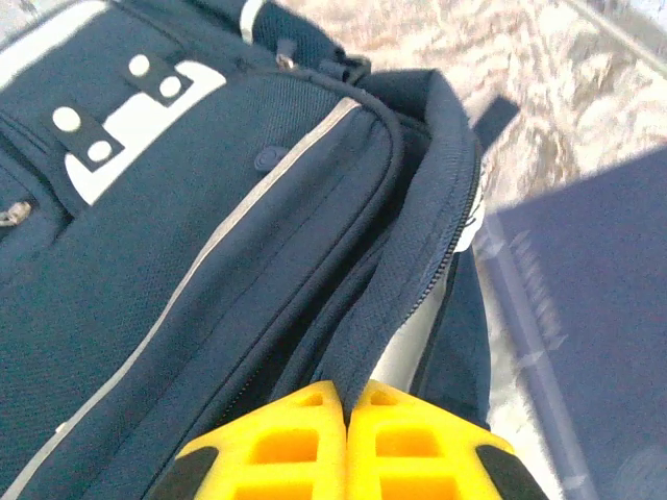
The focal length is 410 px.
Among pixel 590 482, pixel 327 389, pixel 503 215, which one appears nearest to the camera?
pixel 327 389

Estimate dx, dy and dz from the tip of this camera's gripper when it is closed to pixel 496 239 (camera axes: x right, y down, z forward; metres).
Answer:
(0.074, -0.041, 0.102)

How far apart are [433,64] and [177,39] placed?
0.741ft

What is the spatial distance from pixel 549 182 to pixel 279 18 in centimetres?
25.5

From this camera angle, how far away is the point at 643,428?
0.500 ft

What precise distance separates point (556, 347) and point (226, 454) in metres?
0.156

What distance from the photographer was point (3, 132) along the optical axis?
0.271m

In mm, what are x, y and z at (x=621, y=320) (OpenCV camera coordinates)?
(115, 28, 164)

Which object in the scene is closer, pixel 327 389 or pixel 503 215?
pixel 327 389

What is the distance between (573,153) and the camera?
1.174 ft

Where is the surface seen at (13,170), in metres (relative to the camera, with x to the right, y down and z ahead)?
(-0.212, -0.052, 0.263)

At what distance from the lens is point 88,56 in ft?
0.945

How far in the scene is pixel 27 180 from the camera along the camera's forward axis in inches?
10.29

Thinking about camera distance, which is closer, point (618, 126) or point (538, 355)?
point (538, 355)

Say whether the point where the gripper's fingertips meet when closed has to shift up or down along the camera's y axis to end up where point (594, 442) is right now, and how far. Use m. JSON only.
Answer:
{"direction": "down", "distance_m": 0.040}

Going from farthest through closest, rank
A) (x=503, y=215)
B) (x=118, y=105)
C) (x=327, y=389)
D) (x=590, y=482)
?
1. (x=118, y=105)
2. (x=503, y=215)
3. (x=590, y=482)
4. (x=327, y=389)

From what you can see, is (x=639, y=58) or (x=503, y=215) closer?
(x=503, y=215)

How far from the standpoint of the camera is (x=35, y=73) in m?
0.284

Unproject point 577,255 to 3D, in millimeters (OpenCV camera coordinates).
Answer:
(104, 2, 177)

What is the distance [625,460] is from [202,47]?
33.6 cm

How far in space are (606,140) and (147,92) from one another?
38.1 cm

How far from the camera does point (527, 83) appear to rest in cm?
38.0

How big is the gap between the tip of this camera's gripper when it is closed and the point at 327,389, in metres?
0.012

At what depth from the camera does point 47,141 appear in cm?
26.8

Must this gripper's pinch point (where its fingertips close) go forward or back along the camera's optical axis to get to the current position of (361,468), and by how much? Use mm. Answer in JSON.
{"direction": "back", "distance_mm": 35}

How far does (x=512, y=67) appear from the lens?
386 mm

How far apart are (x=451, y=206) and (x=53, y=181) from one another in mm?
268
